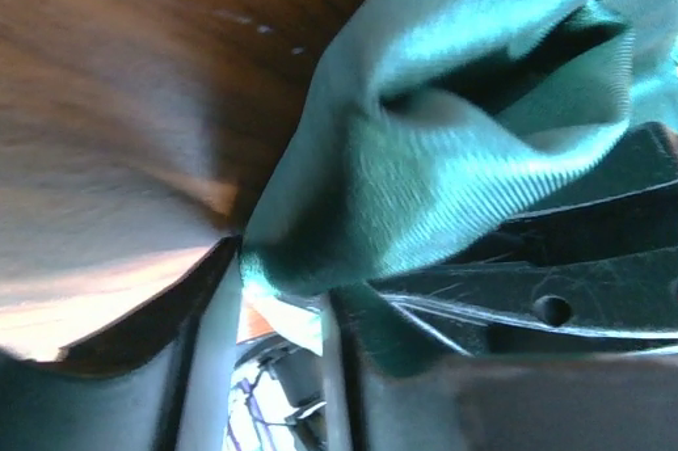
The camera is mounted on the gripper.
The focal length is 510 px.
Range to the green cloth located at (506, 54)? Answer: 8.1 cm
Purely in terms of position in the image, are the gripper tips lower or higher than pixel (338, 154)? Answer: lower
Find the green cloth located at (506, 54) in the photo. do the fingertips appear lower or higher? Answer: lower
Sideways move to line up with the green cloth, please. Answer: right 4.0 cm
